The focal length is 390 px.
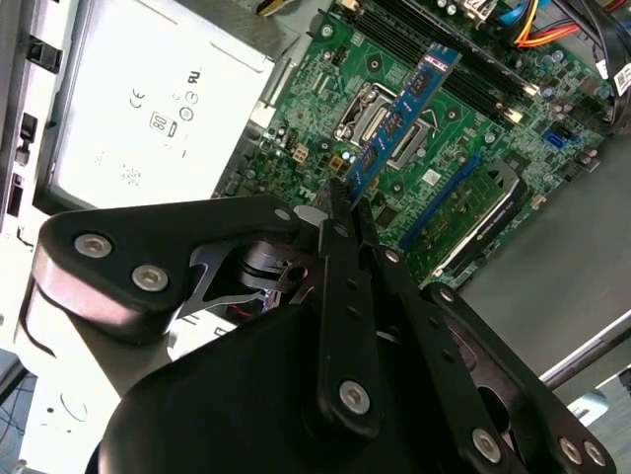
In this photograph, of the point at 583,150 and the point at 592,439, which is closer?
the point at 592,439

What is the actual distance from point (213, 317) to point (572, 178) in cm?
30.8

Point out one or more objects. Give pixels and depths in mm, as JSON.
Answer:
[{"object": "ram", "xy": [406, 104], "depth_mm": 149}, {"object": "green motherboard", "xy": [463, 148], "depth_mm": 328}]

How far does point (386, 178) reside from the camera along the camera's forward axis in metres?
0.345

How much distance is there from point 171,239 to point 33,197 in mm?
159

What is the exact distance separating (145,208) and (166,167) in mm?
115

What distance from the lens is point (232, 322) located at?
23.2 centimetres

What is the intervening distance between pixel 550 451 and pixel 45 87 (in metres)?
0.218

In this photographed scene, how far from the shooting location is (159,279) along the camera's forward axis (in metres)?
0.075

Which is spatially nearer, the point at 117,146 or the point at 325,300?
the point at 325,300

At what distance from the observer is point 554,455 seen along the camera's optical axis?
79 millimetres

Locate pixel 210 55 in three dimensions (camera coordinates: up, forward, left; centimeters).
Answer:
(7.7, 16.8, 4.5)

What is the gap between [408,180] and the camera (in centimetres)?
34.5

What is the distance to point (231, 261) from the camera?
11.3 cm

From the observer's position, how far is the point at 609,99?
0.978 ft

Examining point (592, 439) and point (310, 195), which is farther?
point (310, 195)

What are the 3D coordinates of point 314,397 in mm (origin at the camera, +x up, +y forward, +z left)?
(-27, 64, 0)

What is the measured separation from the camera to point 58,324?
72mm
